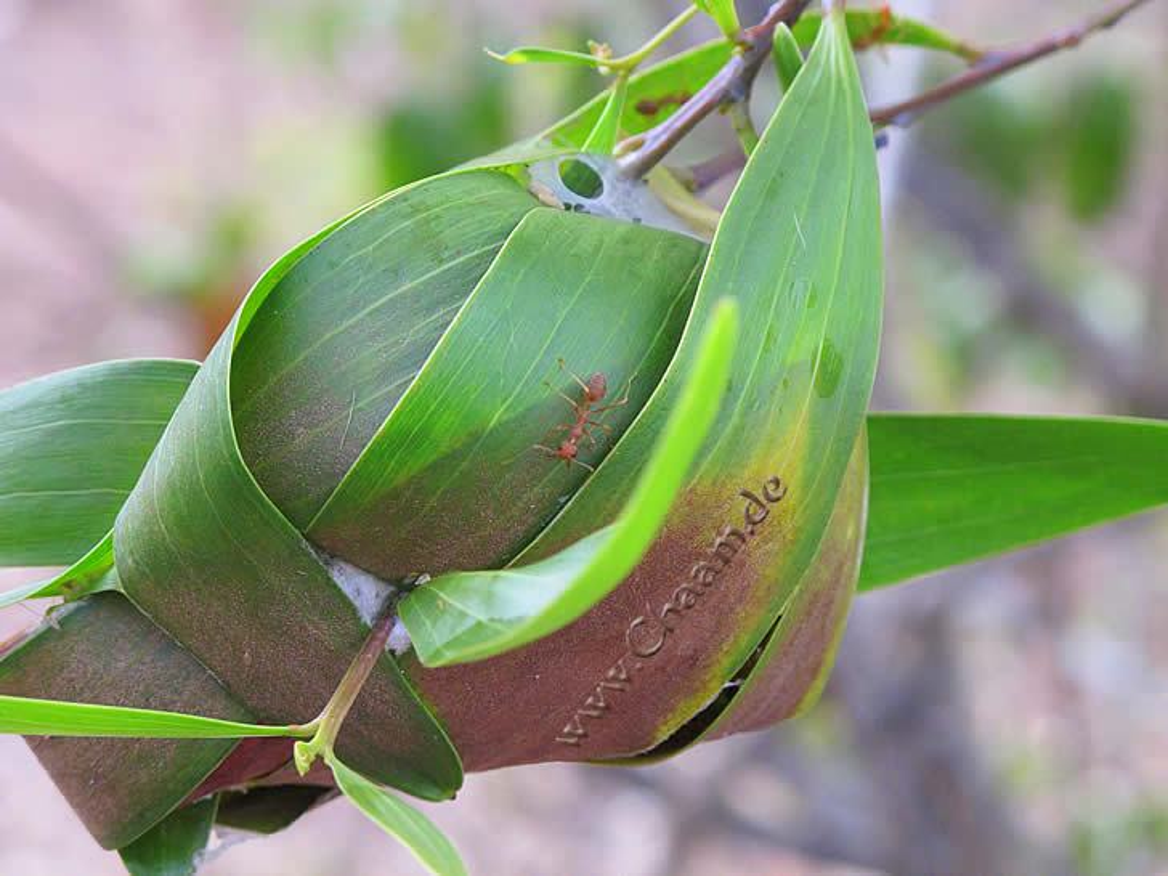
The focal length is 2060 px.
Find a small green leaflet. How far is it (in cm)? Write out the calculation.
Location: (589, 560)
Edge pixels: (425, 663), (737, 329)
Apparent size = sqrt((737 - 425)^2 + (663 - 329)^2) = 457 px
Physical size ≈ 3.5 cm
Depth = focal length * physical size / apparent size = 2060 * 3.5 / 457 = 15.8 cm
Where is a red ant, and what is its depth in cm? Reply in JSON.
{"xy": [583, 417], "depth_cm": 19.3}
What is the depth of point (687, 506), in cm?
19.2
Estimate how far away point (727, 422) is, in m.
0.193
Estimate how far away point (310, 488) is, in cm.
19.8
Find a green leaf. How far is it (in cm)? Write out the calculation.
Location: (751, 446)
Edge pixels: (578, 754), (841, 23)
Apparent size = sqrt((841 - 578)^2 + (754 - 23)^2) = 777 px
Physical size ≈ 7.5 cm
Depth = focal length * physical size / apparent size = 2060 * 7.5 / 777 = 19.9 cm
